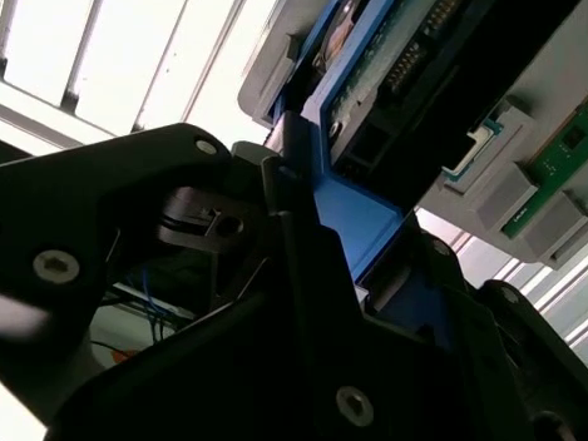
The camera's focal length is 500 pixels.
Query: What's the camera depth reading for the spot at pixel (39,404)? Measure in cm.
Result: It's 6.2 centimeters away.
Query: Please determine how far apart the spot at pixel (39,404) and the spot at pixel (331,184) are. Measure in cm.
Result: roughly 7.5 centimeters
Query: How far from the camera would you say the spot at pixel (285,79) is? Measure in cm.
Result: It's about 22.8 centimeters away.
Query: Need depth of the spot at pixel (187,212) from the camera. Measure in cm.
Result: The camera is 10.3 centimeters from the spot at pixel (187,212).
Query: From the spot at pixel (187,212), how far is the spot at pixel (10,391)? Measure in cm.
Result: I'd say 4.9 centimeters.
